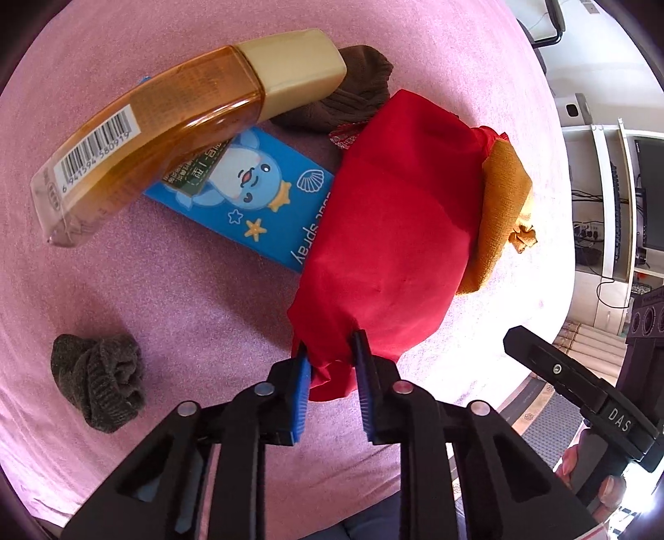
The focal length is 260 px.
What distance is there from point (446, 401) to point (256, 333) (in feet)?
0.681

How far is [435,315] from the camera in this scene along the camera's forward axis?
0.127 meters

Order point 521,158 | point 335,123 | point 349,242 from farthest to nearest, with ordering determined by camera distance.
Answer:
point 521,158, point 335,123, point 349,242

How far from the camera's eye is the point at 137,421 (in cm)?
11.7

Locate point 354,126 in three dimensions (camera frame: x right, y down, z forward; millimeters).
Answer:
(12, -86, 127)

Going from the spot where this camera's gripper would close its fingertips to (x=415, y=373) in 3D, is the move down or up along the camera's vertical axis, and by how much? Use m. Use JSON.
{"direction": "down", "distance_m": 0.047}

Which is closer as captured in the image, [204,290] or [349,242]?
[349,242]

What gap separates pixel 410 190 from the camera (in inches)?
4.22

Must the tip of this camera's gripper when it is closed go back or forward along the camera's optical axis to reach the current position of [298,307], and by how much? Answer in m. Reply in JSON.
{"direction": "back", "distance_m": 0.030}

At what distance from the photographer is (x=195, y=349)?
130 millimetres

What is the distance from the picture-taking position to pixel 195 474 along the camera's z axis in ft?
0.144

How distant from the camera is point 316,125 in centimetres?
12.2

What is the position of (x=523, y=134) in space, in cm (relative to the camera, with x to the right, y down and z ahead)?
(24.6, -18.5, 22.2)

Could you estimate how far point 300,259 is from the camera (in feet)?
0.369

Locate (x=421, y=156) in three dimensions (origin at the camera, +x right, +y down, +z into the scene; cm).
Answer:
(4.2, -5.8, 10.8)

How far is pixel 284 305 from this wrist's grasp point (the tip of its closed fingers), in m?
0.038

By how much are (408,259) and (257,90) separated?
0.093 m

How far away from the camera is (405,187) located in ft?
0.349

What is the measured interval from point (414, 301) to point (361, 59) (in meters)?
0.148

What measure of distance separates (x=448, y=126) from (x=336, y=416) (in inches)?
8.22

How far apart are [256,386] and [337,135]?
132mm

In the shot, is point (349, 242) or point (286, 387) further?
point (349, 242)

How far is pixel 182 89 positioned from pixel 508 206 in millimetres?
150

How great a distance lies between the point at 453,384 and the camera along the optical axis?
0.742ft

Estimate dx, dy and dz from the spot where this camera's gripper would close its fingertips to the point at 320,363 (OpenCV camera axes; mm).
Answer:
(-5, 1, -29)

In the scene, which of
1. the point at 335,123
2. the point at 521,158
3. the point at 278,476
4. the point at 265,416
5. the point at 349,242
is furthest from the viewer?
the point at 521,158
